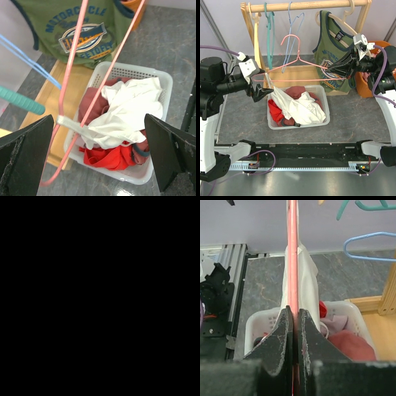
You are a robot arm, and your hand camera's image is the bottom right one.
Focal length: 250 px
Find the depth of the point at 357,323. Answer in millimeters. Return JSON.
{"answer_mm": 571}
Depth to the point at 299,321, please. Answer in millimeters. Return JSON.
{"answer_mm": 124}
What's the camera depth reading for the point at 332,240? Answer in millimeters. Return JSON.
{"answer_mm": 942}
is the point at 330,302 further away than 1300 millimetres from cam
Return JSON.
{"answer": false}
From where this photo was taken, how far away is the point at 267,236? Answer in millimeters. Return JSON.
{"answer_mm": 929}
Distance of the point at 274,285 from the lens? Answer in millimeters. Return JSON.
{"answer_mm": 807}
